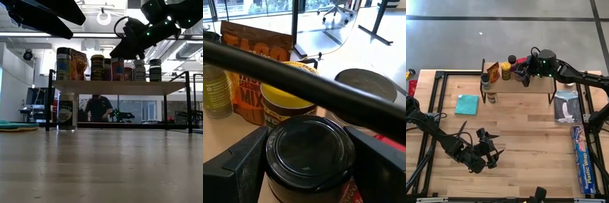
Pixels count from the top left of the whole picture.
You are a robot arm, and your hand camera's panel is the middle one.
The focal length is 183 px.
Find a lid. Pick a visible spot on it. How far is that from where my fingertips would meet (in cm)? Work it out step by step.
Where the fingertips would meet: at (306, 133), depth: about 10.9 cm
Lid: at (274, 161), depth: about 8.7 cm
Forward = object depth - fingertip depth = 8.7 - 10.9 = -2.2 cm
Right of the fingertips: about -1.7 cm
Down from the fingertips: about 1.0 cm
Total distance = sqrt(forward^2 + right^2 + down^2) = sqrt((-2.2)^2 + (-1.7)^2 + 1.0^2) = 3.0 cm
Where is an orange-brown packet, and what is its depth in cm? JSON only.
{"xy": [250, 94], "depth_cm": 21.1}
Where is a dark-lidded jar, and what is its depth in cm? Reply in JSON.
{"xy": [309, 149], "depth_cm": 9.1}
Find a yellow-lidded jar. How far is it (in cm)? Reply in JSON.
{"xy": [287, 98], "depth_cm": 13.1}
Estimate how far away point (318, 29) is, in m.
3.035
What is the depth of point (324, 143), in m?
0.092
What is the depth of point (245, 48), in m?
0.186
